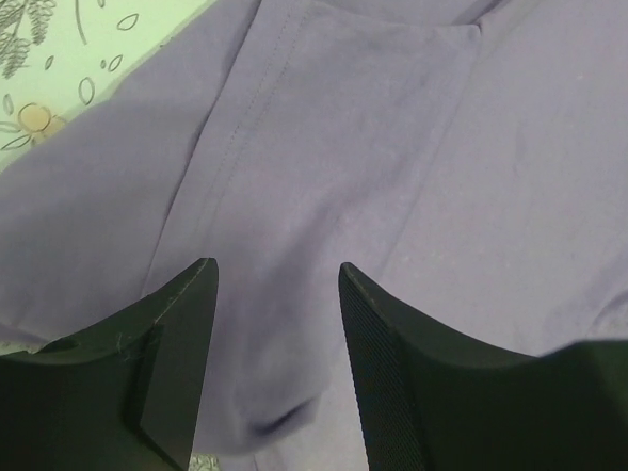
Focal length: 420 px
distance, fingertips to the cloth at (x=342, y=114) (inches): 3.4
